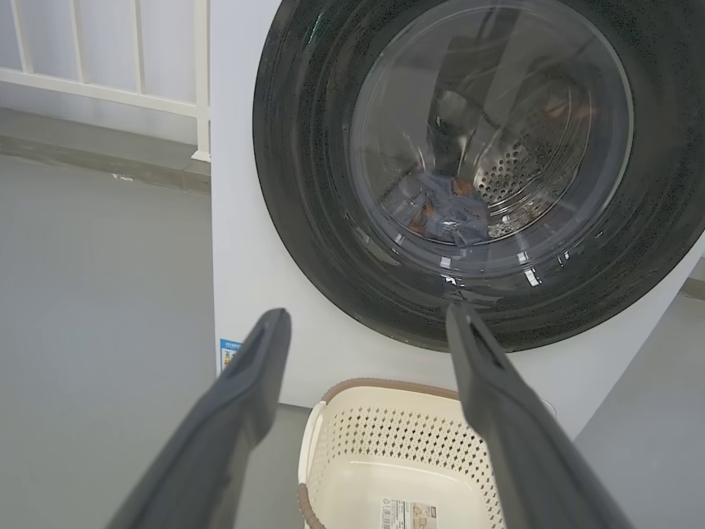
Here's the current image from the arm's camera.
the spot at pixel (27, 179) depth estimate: 112.1 centimetres.
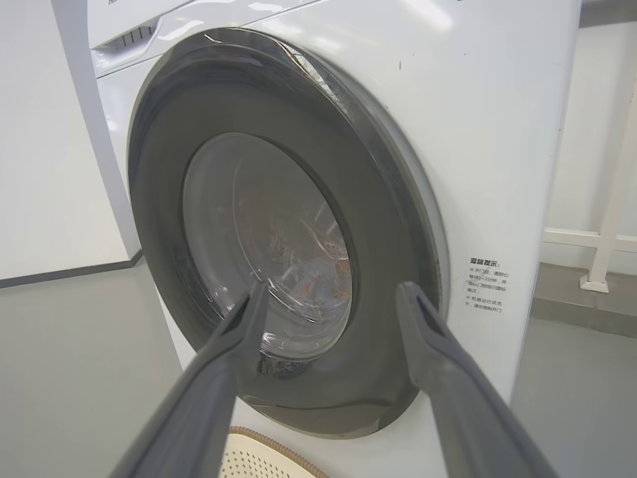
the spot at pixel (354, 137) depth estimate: 23.3 centimetres.
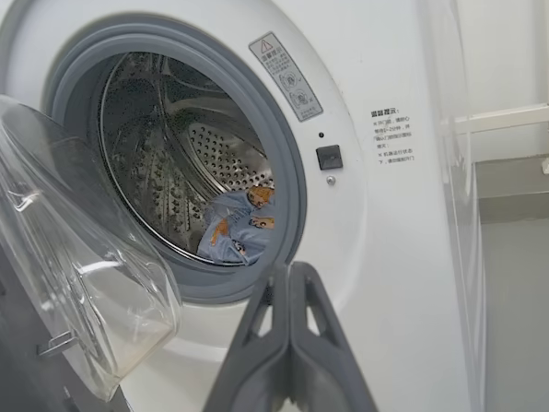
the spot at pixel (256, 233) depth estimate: 56.0 centimetres.
